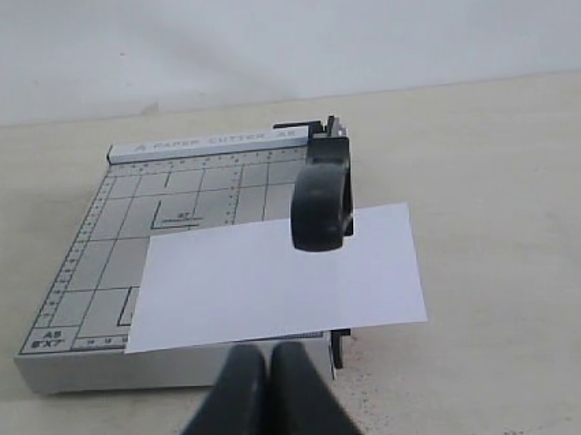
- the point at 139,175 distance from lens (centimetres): 51.5
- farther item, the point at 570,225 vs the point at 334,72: point at 334,72
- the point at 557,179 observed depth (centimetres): 50.1
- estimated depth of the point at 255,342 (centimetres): 35.5
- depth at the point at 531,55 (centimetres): 62.4
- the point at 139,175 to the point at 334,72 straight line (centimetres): 23.1
